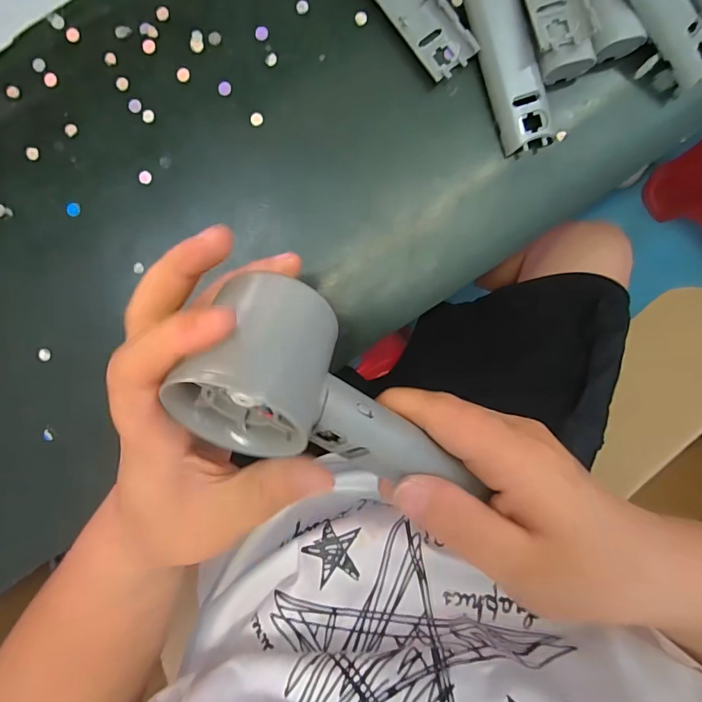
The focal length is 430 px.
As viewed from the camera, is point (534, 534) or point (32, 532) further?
point (32, 532)

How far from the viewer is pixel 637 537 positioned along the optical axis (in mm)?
193

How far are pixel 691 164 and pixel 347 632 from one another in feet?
3.902

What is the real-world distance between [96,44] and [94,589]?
12.91 inches

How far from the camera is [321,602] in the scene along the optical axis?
0.948 feet

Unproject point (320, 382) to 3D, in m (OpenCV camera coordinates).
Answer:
(-0.012, 0.011, 0.169)

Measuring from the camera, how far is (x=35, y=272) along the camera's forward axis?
0.924ft

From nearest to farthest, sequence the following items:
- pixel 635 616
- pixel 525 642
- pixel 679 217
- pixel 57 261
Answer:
pixel 635 616 < pixel 525 642 < pixel 57 261 < pixel 679 217

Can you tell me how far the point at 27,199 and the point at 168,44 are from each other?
139mm

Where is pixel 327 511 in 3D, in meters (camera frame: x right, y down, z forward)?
(-0.019, 0.122, 0.348)

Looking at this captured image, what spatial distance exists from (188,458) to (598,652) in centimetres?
22.6

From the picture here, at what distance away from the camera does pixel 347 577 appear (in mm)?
295

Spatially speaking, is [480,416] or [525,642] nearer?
[480,416]

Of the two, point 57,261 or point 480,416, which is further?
point 57,261

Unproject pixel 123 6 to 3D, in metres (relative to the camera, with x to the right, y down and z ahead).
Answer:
(-0.151, -0.229, 0.261)

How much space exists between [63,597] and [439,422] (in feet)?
0.733

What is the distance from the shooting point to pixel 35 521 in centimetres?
30.6

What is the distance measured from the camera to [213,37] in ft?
0.860

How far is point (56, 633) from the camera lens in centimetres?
24.6

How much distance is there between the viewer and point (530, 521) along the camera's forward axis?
0.182 meters

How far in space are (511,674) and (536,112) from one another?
311 millimetres

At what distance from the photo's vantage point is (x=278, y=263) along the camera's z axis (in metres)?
0.194

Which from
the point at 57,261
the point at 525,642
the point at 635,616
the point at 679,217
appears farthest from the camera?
the point at 679,217
